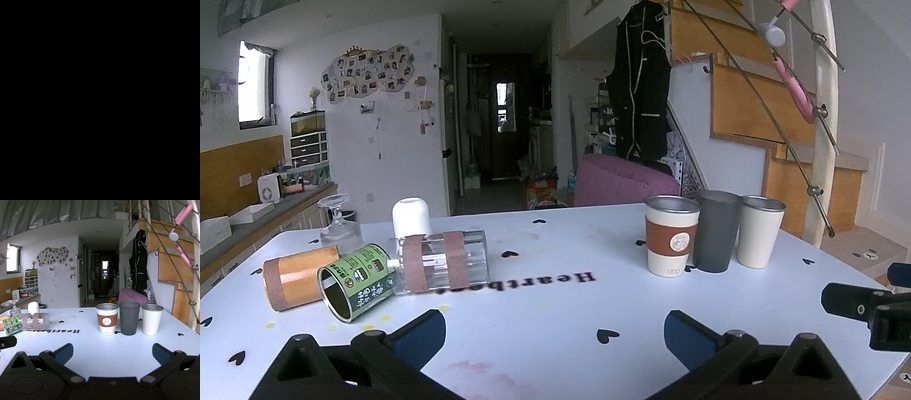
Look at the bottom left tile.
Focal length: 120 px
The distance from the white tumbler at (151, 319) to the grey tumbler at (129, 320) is 7.5 centimetres.
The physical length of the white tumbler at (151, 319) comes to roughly 11.8 centimetres.
